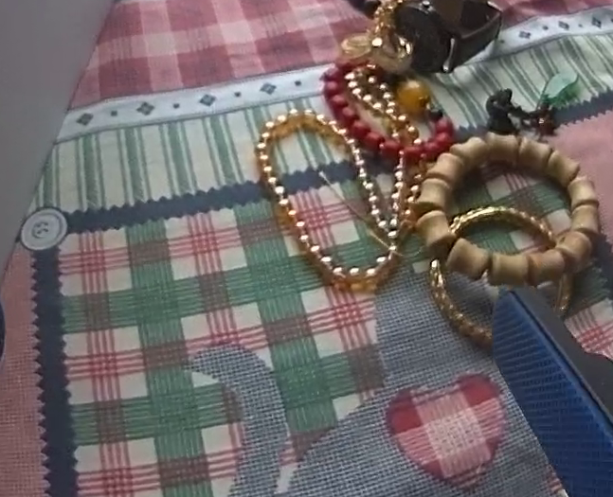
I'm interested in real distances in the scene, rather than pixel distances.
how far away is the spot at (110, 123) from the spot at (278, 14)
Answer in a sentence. Measured point to point, the spot at (278, 14) and the spot at (110, 123) are 12.3 cm apart.
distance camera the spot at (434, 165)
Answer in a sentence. From where the picture was taken, the spot at (434, 165) is about 27.3 cm away.
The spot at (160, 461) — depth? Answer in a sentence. Measured from the camera, the spot at (160, 461) is 20.7 cm away.
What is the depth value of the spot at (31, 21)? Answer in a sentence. The camera depth at the spot at (31, 21) is 23.1 cm.
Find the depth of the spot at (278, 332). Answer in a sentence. The spot at (278, 332) lies at roughly 23.6 cm from the camera.
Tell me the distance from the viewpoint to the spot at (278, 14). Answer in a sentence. In this image, the depth of the spot at (278, 14) is roughly 32.9 cm.
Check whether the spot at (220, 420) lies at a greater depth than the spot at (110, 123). No.
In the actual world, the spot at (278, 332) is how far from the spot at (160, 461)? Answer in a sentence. The distance separating the spot at (278, 332) and the spot at (160, 461) is roughly 7.0 cm.
